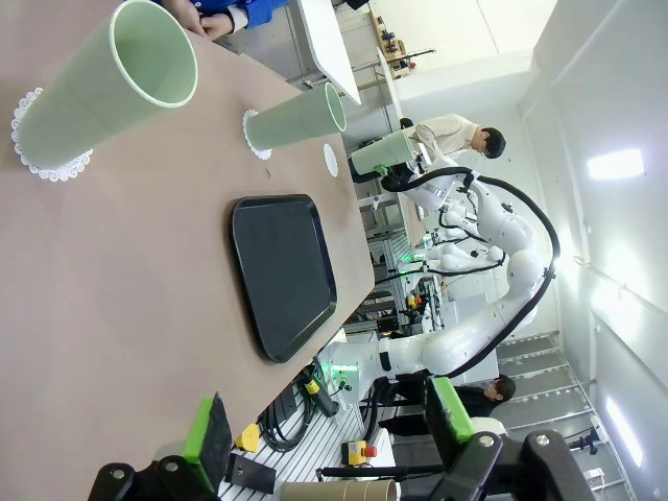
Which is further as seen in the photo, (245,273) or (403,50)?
(403,50)

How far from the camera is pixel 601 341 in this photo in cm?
293.0

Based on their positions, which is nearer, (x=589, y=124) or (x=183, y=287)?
(x=183, y=287)

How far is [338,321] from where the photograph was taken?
871 mm

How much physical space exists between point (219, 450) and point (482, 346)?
3.257 ft

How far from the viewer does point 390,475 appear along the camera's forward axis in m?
0.716

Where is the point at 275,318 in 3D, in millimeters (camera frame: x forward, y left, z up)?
(599, 87, -99)

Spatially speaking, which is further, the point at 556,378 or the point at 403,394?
the point at 556,378

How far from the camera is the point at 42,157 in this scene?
0.238 m

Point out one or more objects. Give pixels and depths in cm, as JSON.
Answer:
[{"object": "table", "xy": [137, 283], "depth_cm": 34.9}]

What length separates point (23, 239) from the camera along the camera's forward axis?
0.760 feet

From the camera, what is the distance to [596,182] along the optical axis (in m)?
2.670

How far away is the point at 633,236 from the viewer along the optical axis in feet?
7.140

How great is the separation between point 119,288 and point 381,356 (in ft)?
2.775

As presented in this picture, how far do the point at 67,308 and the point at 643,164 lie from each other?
2.882 m

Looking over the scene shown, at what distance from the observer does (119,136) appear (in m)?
0.347

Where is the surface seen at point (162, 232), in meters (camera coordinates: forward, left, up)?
(0.397, 0.187, 0.028)
